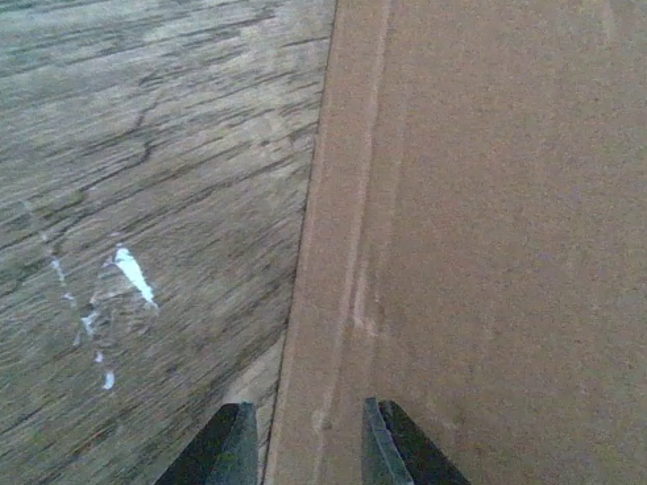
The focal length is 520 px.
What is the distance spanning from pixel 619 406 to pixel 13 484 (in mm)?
90

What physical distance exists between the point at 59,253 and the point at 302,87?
0.06 m

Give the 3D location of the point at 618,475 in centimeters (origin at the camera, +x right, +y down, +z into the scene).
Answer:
(4.4, 3.5, 7.8)

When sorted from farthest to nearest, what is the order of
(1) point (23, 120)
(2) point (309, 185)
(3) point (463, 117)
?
(2) point (309, 185) → (3) point (463, 117) → (1) point (23, 120)

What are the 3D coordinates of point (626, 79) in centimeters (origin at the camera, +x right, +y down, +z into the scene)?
(4.6, -2.5, 8.0)

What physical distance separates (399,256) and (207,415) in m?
0.05

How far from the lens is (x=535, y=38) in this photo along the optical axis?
8.7 cm

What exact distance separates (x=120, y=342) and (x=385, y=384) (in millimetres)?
48

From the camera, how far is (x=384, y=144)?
0.10 meters

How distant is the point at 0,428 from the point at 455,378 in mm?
71

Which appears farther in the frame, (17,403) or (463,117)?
(463,117)

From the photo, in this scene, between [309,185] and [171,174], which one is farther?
[309,185]

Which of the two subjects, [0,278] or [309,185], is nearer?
[0,278]

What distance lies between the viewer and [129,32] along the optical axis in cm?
7.9

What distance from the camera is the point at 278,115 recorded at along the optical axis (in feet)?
0.34

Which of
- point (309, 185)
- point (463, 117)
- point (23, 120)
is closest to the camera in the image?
point (23, 120)

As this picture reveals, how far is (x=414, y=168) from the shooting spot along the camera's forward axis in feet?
0.32

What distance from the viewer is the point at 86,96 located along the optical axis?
7.5 centimetres

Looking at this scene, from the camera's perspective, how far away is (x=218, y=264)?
9.8 cm

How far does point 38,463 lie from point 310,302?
0.06 metres

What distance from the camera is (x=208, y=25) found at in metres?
0.09

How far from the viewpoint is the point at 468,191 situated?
0.09 metres

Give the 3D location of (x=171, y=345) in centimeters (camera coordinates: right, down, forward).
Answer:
(-2.7, 1.9, 9.2)
